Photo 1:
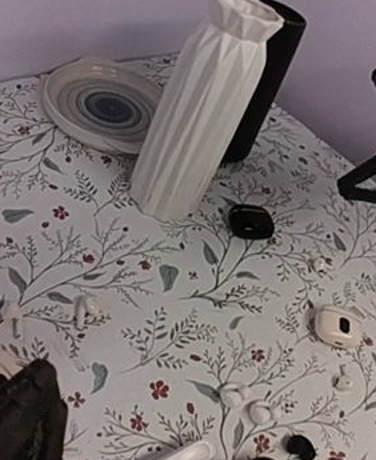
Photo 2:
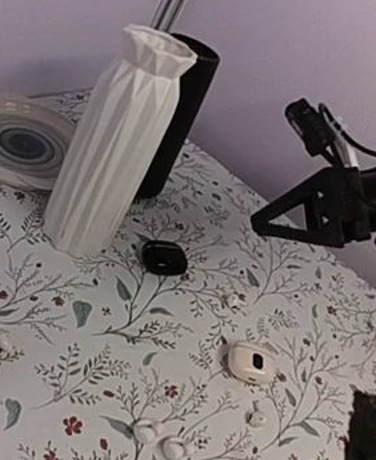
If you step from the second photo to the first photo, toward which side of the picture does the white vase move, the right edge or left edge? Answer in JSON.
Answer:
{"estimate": "right edge"}
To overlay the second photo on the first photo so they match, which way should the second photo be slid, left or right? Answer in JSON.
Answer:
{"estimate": "right"}
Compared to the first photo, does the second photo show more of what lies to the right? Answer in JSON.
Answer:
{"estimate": "yes"}
